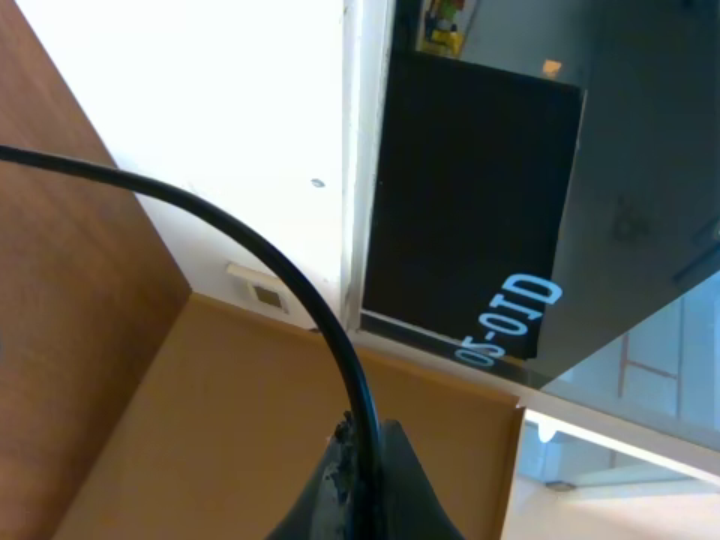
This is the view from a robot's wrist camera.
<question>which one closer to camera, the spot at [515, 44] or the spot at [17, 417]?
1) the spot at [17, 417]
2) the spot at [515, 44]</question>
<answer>2) the spot at [515, 44]</answer>
